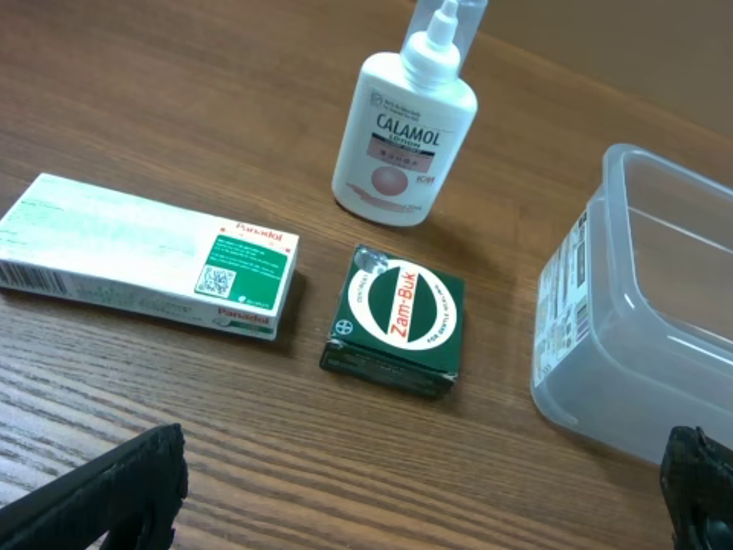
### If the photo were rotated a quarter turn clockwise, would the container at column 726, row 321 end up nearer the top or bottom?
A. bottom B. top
A. bottom

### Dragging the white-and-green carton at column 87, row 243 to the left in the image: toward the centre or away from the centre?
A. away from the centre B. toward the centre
A. away from the centre

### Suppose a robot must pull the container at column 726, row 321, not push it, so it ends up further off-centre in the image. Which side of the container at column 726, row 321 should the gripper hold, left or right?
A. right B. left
A. right

